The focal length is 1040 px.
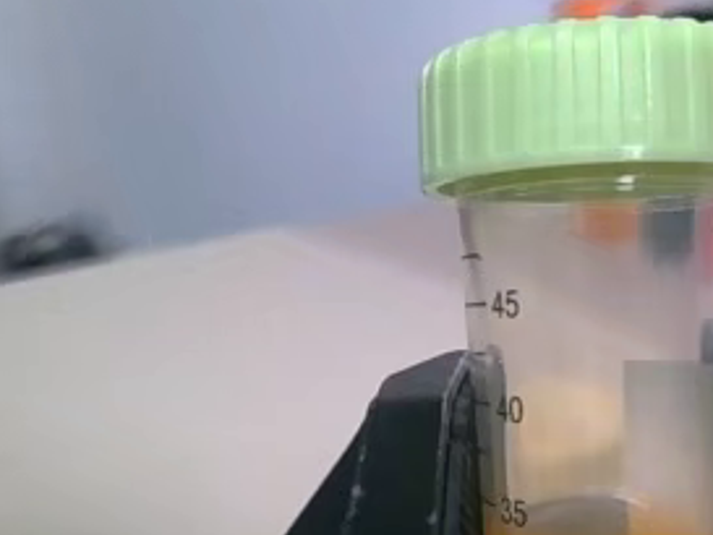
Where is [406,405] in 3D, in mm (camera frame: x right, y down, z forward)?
(4, 12, 91)

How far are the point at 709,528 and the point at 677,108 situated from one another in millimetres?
38

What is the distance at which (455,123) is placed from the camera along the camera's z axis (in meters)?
0.089

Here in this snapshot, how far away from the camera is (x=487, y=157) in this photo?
0.280 feet

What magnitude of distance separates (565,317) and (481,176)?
14 mm

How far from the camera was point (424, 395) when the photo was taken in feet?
0.304

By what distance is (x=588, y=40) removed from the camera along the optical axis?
0.269 feet

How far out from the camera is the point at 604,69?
0.082 m

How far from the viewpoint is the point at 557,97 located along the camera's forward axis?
0.082 metres

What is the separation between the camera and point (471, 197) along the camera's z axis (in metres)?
0.092

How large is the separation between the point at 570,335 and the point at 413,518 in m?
0.024

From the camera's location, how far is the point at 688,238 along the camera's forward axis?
0.282 feet

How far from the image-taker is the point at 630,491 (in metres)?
0.087

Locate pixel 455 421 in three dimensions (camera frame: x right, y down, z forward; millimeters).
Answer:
(9, 13, 89)

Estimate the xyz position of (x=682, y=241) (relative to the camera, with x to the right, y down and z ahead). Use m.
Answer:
(0.028, -0.002, 0.086)
